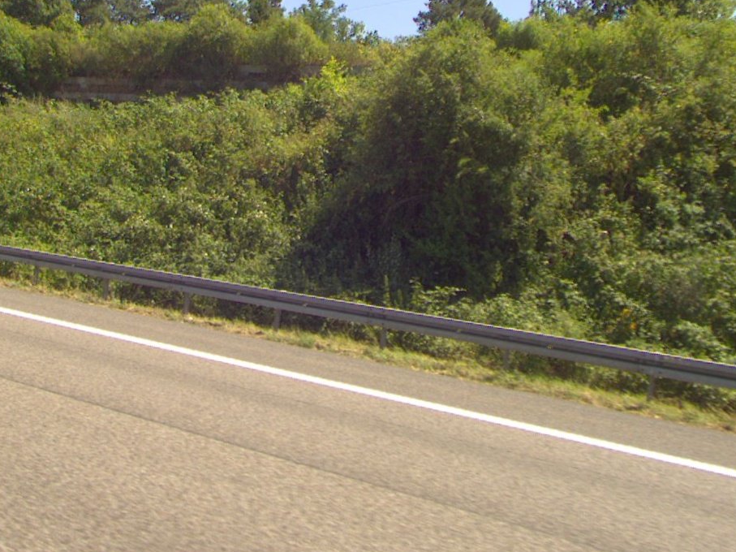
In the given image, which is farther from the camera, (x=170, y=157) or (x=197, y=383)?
(x=170, y=157)

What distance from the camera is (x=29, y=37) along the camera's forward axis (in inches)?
1207

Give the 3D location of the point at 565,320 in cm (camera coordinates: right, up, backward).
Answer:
(316, -68, -1391)

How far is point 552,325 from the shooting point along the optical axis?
1506 cm

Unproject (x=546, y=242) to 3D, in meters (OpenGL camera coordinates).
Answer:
(3.60, 0.69, -17.43)

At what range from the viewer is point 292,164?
1985 cm

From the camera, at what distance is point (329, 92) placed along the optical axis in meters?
22.8

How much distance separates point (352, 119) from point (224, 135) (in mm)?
3900

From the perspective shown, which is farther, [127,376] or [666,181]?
[666,181]

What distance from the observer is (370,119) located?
18.3 metres

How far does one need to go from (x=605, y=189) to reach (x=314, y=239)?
614 cm

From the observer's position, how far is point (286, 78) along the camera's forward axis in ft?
91.1

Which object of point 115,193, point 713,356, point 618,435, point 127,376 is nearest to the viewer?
point 127,376

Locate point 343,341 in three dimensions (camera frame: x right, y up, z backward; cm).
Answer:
(-48, -113, -1457)

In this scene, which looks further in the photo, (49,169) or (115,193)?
(49,169)

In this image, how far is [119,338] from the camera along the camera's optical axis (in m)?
10.7

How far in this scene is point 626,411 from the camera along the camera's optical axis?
1153cm

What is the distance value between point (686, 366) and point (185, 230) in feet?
36.1

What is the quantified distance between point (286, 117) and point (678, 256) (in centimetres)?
1097

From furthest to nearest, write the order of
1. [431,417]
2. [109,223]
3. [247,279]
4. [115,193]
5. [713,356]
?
[115,193], [109,223], [247,279], [713,356], [431,417]

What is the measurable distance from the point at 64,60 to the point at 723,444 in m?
27.8

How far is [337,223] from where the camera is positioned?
18.1 meters

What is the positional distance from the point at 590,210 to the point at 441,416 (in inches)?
382
